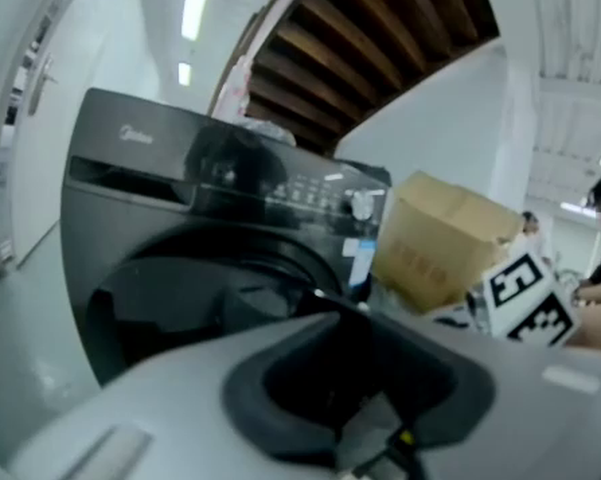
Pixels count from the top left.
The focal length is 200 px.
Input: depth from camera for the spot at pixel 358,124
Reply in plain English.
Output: Roughly 1.842 m.
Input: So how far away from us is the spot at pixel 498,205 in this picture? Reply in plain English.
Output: About 0.594 m from the camera.
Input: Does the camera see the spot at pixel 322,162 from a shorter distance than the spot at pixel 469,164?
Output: yes
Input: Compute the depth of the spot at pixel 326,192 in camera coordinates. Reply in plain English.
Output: That's 0.346 m.
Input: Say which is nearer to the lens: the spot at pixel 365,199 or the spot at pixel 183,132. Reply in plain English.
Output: That would be the spot at pixel 183,132.
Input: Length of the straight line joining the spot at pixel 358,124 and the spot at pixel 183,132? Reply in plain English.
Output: About 2.071 m apart.
